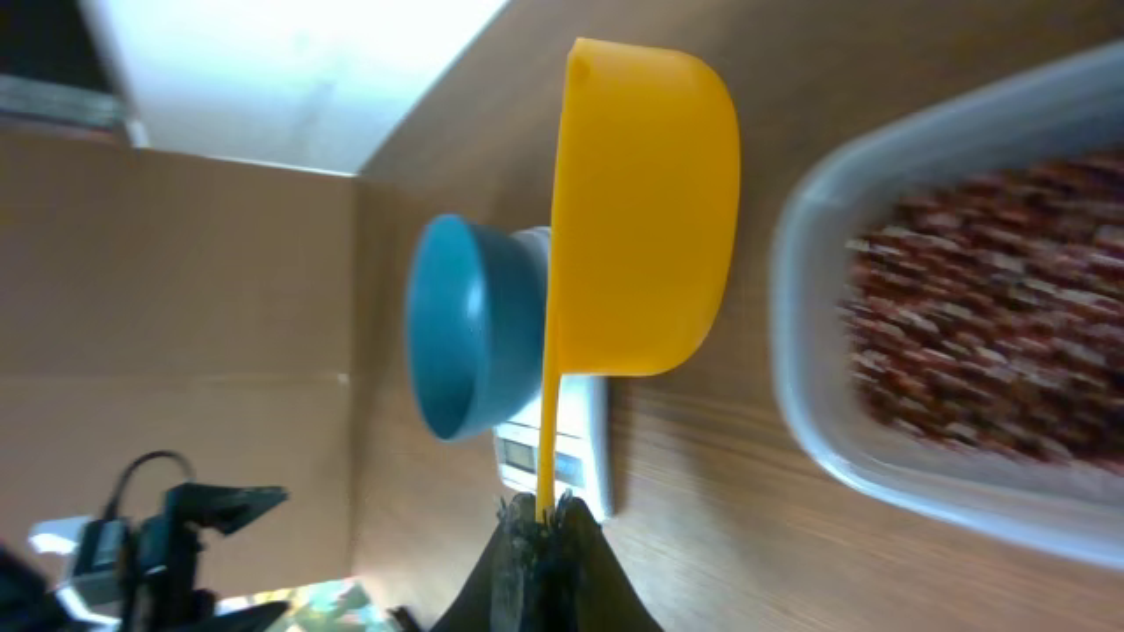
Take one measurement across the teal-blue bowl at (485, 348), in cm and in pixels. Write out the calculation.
True span ≈ 14.1 cm
Edge pixels: (475, 225), (475, 434)
Span in the image = 434 − 225 = 209 px
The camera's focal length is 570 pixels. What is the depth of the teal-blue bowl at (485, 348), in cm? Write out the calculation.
Distance from the camera = focal length × true span / span in the image = 570 × 14.1 / 209 = 38.5 cm
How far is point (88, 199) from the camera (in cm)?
96.8
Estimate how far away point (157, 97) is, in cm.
83.8
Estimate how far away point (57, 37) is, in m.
0.820
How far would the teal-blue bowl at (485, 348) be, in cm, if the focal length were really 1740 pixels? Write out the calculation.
Distance from the camera = focal length × true span / span in the image = 1740 × 14.1 / 209 = 117.4 cm
